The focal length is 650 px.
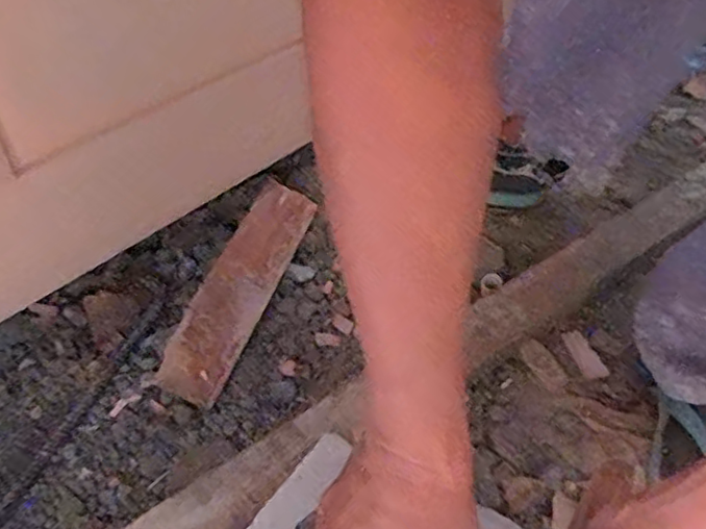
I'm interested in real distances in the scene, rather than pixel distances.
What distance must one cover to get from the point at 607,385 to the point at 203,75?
1.681ft

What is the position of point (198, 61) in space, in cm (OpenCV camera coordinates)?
(-14.5, -19.0, 61.5)

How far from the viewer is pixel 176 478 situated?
0.60 m

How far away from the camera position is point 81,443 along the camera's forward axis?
60.9 centimetres

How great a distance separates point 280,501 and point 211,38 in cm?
42.3

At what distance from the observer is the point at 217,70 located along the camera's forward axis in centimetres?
63.0

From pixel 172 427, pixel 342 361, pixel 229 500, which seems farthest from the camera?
pixel 342 361

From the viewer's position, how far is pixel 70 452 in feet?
1.98

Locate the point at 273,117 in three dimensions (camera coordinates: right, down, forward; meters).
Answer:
(-0.085, -0.156, 0.695)

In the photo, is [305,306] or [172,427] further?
[305,306]

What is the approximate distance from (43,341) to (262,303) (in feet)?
0.74

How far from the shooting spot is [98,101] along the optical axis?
0.56 m

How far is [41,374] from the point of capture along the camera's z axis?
0.65 meters

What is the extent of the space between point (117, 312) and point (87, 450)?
0.499 feet

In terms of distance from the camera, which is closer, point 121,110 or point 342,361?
point 121,110

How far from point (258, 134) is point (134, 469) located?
0.35 m

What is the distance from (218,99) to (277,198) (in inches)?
6.47

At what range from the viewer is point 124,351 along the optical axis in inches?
26.44

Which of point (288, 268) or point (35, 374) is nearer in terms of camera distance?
point (35, 374)

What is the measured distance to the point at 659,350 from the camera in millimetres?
612

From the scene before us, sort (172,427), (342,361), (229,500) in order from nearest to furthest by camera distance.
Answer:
(229,500) → (172,427) → (342,361)

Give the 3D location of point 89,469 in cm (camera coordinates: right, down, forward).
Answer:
(-23.9, 18.6, 59.4)

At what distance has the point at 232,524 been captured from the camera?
0.54 metres
